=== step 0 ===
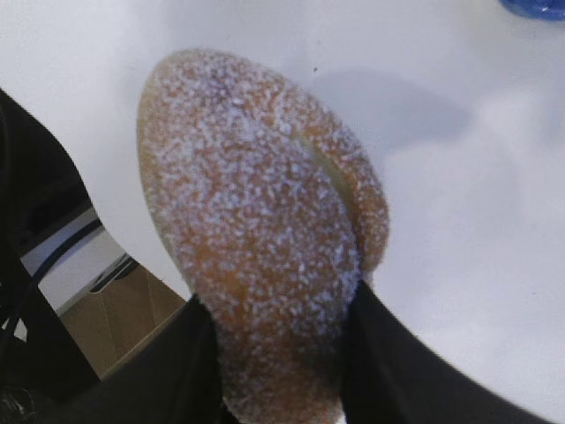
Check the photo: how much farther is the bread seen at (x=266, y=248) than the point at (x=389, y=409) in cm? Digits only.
2.6

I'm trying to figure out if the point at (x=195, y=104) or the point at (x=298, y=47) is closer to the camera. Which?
point at (x=195, y=104)

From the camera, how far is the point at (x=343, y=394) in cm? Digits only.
10.5

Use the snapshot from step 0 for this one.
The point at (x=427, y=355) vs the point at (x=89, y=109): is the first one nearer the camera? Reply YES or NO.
YES

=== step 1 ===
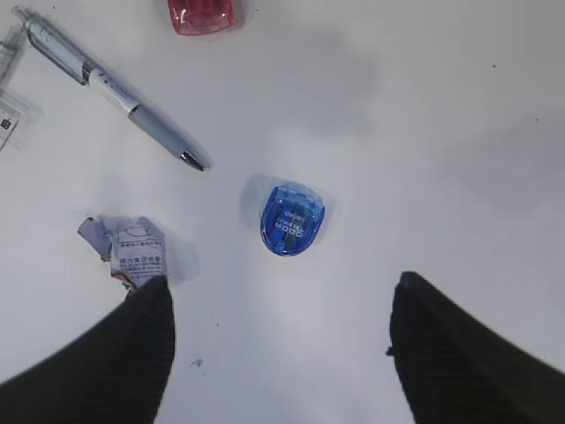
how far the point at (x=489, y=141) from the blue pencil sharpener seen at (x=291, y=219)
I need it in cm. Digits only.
13.7

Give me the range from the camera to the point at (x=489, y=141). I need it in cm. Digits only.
28.0

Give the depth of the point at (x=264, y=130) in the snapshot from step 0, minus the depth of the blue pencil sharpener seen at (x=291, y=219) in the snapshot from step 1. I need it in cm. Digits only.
-16.9

